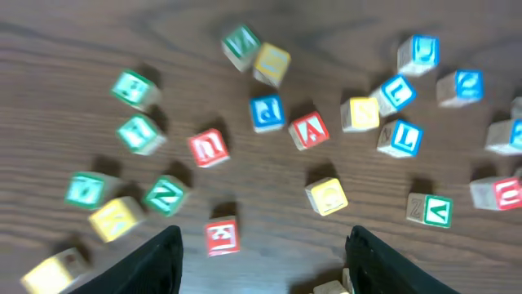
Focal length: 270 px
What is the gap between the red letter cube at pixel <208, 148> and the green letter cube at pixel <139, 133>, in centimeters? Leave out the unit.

2.7

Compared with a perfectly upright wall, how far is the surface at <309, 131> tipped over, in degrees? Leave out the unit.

88

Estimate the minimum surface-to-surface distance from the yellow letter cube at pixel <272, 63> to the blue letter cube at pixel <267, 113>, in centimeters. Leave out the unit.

1.2

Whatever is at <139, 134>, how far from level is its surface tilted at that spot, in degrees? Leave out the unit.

1

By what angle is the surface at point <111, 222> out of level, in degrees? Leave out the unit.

2

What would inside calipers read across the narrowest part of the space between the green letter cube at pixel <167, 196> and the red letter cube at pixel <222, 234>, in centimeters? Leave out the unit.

3.0

